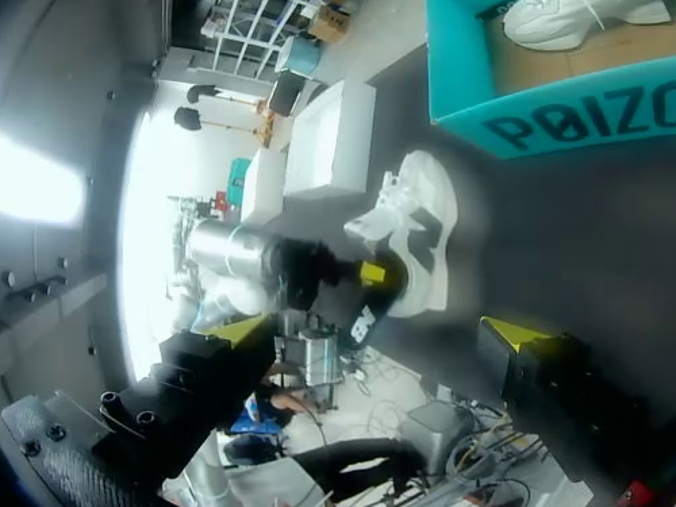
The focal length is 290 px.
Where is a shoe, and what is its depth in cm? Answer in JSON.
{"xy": [413, 214], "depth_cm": 45.3}
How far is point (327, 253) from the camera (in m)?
0.457
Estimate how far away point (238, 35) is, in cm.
308.3
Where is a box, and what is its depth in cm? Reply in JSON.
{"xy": [329, 25], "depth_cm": 268.4}
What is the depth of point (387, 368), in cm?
170.7
